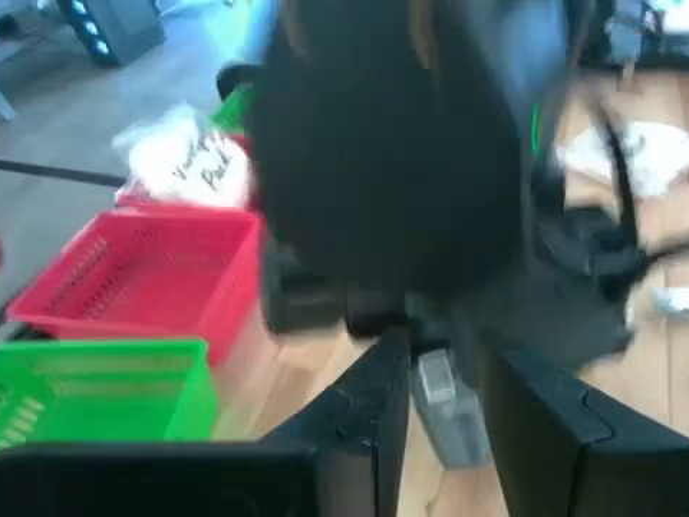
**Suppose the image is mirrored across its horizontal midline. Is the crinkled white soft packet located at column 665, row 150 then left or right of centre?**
right

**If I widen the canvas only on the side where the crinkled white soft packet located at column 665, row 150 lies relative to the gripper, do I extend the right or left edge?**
right

